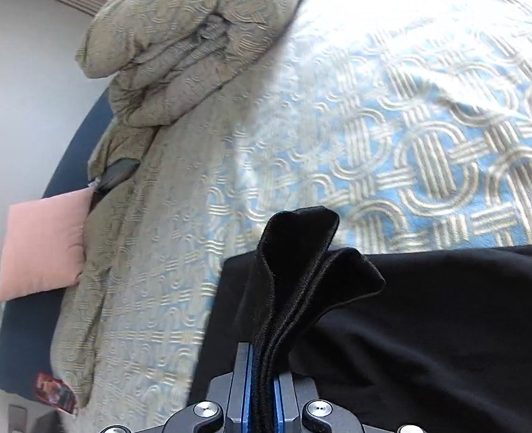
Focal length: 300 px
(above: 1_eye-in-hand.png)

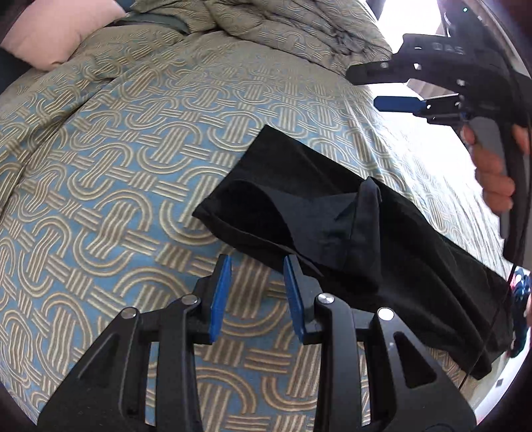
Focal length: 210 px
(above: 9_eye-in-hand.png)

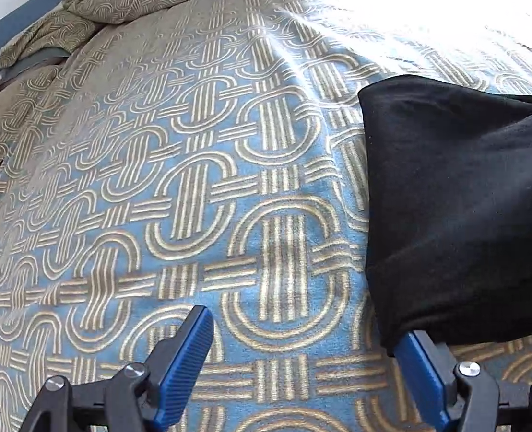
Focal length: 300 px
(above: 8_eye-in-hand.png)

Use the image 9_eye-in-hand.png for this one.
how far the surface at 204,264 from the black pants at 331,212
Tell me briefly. About 13 cm.
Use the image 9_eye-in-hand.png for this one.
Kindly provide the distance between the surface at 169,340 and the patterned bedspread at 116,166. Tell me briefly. roughly 20 cm
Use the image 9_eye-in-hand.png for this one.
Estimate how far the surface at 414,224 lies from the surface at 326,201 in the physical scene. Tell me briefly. About 13 cm.
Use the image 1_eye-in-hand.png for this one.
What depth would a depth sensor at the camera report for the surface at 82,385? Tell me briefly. About 53 cm.
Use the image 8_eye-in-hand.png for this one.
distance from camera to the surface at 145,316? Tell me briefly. It's 16 cm away.
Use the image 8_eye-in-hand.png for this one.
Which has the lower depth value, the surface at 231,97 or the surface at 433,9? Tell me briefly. That's the surface at 231,97.
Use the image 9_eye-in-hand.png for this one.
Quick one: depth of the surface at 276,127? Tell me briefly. The camera is 27 cm from the surface at 276,127.
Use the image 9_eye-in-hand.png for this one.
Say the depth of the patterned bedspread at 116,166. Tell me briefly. 18 cm or so.
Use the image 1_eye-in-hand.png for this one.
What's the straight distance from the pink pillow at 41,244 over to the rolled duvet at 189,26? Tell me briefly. Best guess: 81 cm.
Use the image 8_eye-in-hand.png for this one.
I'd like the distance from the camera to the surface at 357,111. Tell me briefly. 21 cm, roughly.
